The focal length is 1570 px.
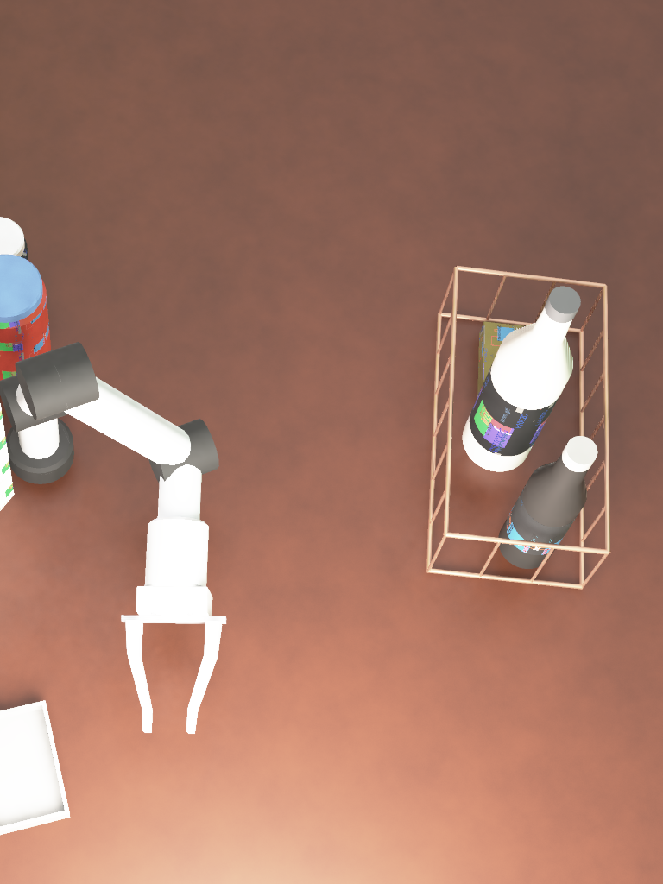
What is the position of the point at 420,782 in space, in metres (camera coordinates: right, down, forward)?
(0.088, 0.337, 1.554)

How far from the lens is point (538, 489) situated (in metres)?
1.539

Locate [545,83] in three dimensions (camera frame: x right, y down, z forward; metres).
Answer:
(0.266, -0.447, 1.958)

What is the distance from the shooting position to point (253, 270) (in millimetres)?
1789

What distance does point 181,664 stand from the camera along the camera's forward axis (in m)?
1.578

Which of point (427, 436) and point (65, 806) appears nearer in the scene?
point (65, 806)

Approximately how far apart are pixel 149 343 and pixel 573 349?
18.92 inches

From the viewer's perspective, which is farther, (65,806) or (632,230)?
(632,230)

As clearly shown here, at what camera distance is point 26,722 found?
1.530 m

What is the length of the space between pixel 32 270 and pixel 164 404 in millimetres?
216

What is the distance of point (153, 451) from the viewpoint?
1.474 m

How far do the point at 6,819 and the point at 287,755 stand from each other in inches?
10.84

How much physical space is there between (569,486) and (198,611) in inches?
14.73

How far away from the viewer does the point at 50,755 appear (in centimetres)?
151.9

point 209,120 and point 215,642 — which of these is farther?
point 209,120

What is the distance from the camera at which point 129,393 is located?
5.586 ft

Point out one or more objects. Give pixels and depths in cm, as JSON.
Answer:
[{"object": "bottle", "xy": [548, 504], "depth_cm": 153.6}]

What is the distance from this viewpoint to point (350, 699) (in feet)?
5.193
